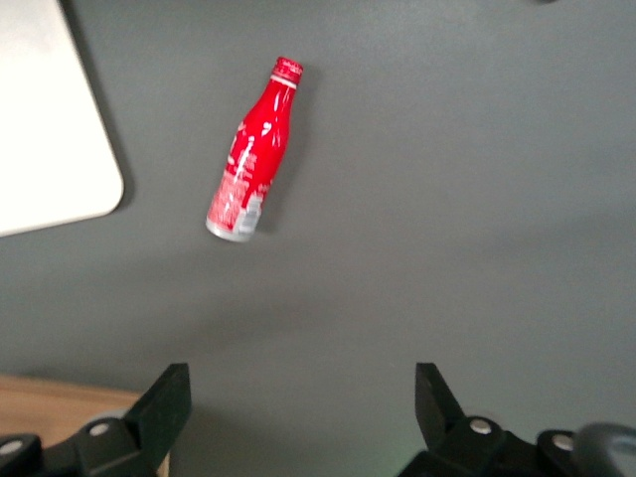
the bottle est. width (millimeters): 49
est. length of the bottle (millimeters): 185
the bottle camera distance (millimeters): 370
